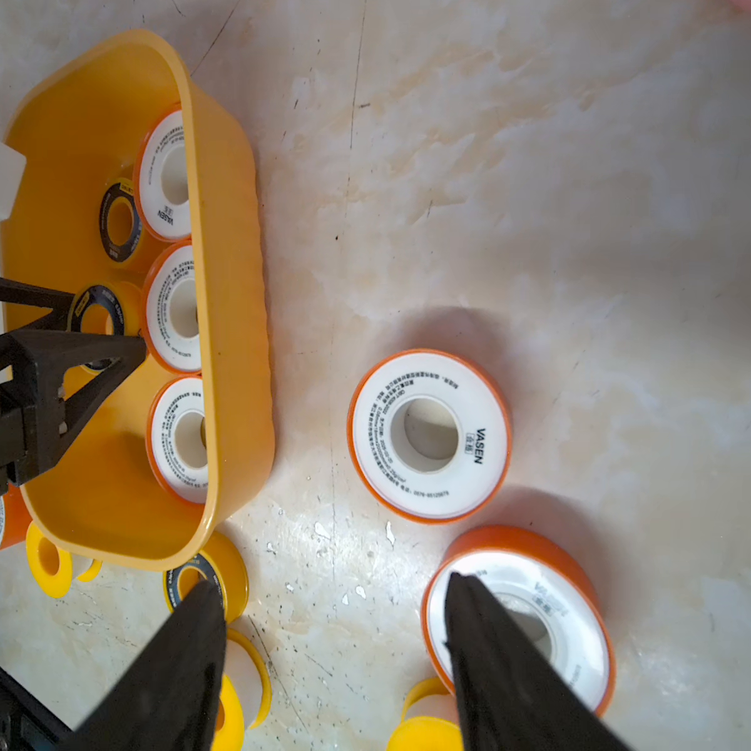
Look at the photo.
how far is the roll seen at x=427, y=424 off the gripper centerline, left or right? 4.3 centimetres to the right
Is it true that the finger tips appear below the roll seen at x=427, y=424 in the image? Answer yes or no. yes
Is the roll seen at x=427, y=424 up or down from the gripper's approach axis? down
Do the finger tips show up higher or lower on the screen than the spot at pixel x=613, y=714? higher
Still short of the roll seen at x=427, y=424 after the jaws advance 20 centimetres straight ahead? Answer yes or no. no
